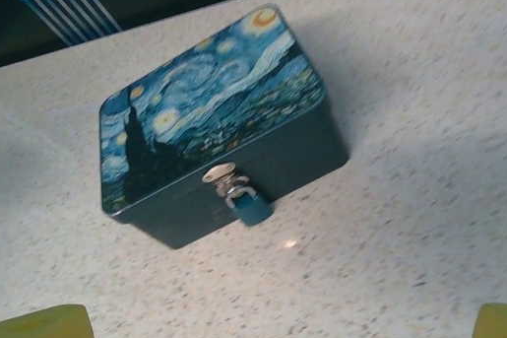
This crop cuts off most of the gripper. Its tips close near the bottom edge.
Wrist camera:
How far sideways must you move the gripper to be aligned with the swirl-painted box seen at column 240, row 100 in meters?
left 0.027
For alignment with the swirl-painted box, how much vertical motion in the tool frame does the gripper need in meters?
up 0.004
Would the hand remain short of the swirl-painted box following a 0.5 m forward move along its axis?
No.
